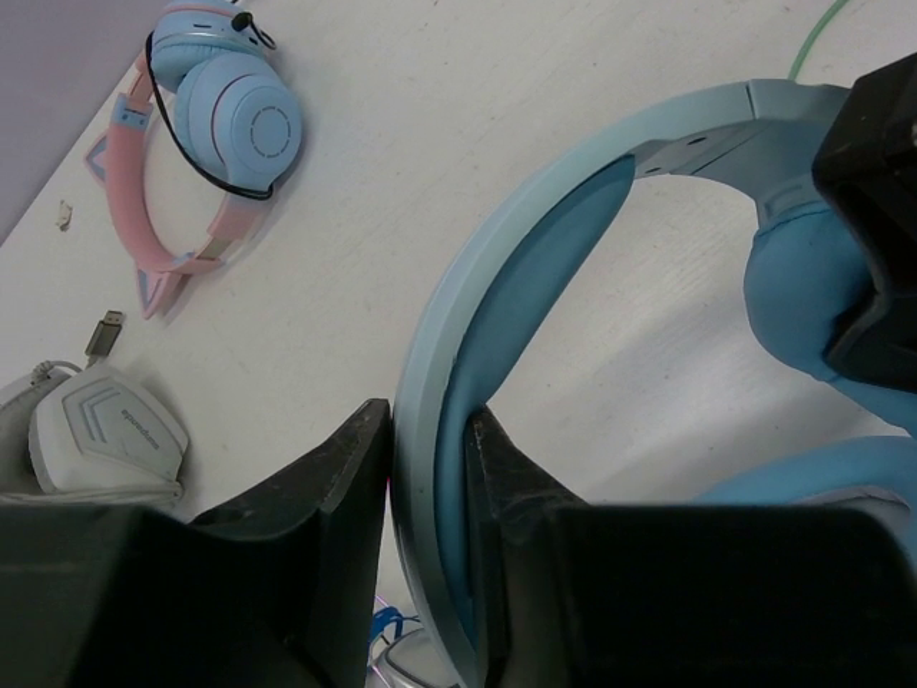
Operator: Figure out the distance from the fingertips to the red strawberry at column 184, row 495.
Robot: No red strawberry visible
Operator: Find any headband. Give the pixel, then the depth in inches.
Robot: column 573, row 187, 4.7 in
